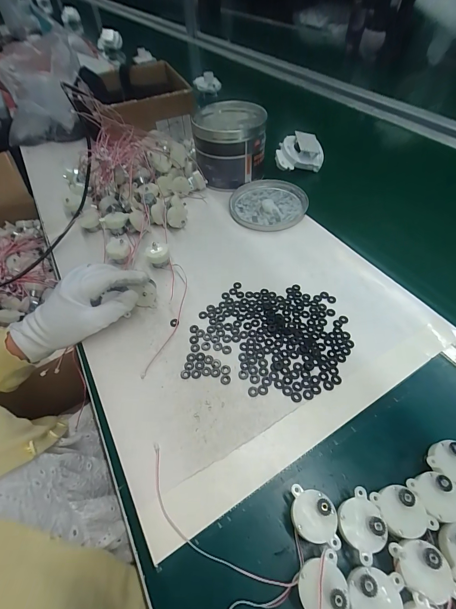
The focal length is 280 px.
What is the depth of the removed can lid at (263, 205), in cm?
49.5
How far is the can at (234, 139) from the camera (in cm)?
52.3
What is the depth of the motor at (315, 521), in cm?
21.9
